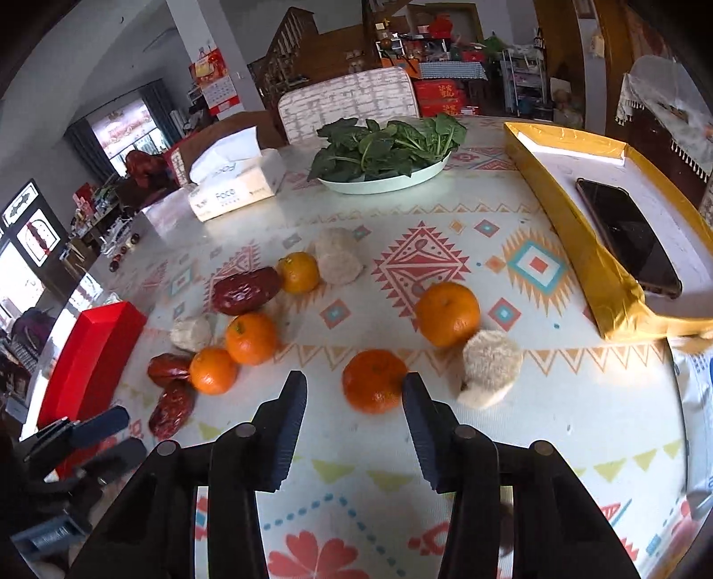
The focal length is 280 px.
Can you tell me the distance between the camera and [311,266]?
0.195 metres

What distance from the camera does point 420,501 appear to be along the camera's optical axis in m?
0.104

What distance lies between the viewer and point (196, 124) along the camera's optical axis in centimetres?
205.7

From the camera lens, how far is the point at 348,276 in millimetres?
198

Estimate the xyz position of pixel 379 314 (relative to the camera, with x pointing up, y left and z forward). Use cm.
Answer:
(-0.4, -1.8, 18.1)

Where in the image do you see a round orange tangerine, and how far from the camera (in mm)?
(374, 381), 122 mm

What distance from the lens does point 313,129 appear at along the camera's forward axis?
2.314 ft

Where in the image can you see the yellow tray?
(620, 307)

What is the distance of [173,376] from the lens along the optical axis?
0.549 feet

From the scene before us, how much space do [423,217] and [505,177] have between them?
0.127 meters

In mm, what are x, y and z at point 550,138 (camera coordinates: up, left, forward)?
(234, -274, 250)

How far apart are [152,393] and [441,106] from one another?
88.92 inches

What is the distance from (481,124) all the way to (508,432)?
50.8 centimetres

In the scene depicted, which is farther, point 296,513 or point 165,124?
point 165,124

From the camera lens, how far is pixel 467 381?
0.378ft

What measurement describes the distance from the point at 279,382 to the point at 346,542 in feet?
0.350

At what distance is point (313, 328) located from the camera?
189 millimetres

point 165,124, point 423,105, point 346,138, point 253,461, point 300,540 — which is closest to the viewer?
point 253,461

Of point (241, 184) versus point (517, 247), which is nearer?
point (517, 247)

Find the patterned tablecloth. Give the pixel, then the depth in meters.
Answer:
(446, 214), 0.230 meters
